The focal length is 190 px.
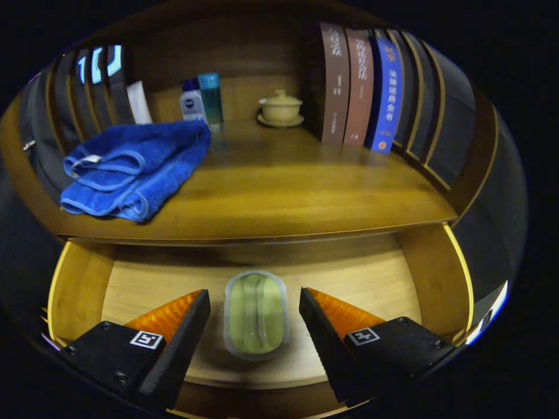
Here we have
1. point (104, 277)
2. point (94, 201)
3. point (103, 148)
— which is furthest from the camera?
point (104, 277)

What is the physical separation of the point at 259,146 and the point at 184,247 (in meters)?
0.206

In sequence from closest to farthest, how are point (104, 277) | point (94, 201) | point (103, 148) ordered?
point (94, 201), point (103, 148), point (104, 277)

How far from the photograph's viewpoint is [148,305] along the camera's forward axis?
0.183 m

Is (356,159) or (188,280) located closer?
(188,280)

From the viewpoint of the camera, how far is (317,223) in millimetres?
153

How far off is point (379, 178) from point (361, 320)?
19.1cm

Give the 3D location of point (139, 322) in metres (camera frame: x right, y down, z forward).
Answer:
(-0.075, 0.072, 0.065)

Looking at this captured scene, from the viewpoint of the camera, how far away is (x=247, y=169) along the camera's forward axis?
0.217 m

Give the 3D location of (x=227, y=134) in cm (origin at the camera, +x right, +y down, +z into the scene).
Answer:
(-8.9, -15.7, 31.1)

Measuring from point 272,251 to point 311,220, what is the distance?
123 mm

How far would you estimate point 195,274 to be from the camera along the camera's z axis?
0.228 metres

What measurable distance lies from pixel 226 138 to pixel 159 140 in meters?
0.151

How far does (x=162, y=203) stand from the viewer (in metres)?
0.165

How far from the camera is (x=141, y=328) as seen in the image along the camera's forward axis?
0.198 ft

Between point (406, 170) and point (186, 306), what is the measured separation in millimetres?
323

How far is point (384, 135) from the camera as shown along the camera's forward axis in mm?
253

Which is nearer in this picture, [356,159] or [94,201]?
[94,201]

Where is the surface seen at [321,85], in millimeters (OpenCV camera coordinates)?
(73, -216, 227)

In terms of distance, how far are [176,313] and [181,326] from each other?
0.70 inches

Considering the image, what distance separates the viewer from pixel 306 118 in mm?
350

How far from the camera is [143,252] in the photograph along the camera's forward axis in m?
0.241
